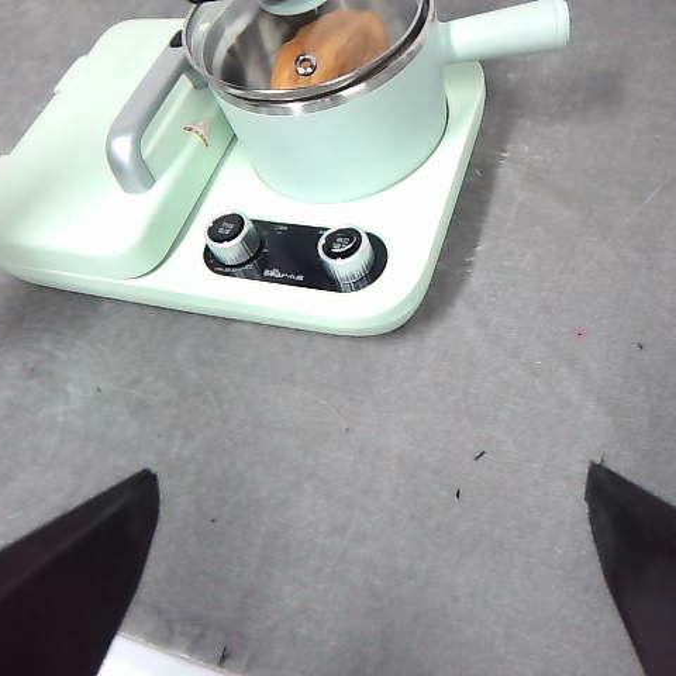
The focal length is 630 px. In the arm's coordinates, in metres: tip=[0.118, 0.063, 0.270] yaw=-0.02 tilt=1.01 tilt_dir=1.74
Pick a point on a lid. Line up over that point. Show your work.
Lid: at (265, 49)
Going straight down, the gripper lands at: (508, 674)
Gap right in the picture ≈ -0.105 m
Gap up in the picture ≈ 0.354 m
Picture right, in the arm's axes = (cos(yaw), sin(yaw)) = (cos(-0.02), sin(-0.02)) = (1.000, -0.020)
Picture up, in the arm's axes = (-sin(yaw), cos(yaw)) = (0.020, 1.000)
Move = gap right * picture right + gap up * picture up = -0.105 * (1.000, -0.020) + 0.354 * (0.020, 1.000) = (-0.098, 0.356) m
Target = tip + move = (0.118, 0.063) + (-0.098, 0.356) = (0.020, 0.419) m
Distance to move = sqrt((-0.098)^2 + 0.356^2) = 0.369 m
Already lined up (within 0.02 m)? 0.369 >= 0.02, so no
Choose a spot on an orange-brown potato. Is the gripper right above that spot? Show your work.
Orange-brown potato: at (347, 38)
Going straight down, the gripper lands at: (508, 674)
Gap right in the picture ≈ -0.048 m
Gap up in the picture ≈ 0.338 m
Picture right, in the arm's axes = (cos(yaw), sin(yaw)) = (cos(-0.02), sin(-0.02)) = (1.000, -0.020)
Picture up, in the arm's axes = (-sin(yaw), cos(yaw)) = (0.020, 1.000)
Move = gap right * picture right + gap up * picture up = -0.048 * (1.000, -0.020) + 0.338 * (0.020, 1.000) = (-0.041, 0.339) m
Target = tip + move = (0.118, 0.063) + (-0.041, 0.339) = (0.077, 0.402) m
Distance to move = sqrt((-0.041)^2 + 0.339^2) = 0.341 m
Lined up (within 0.02 m)? 0.341 >= 0.02, so no
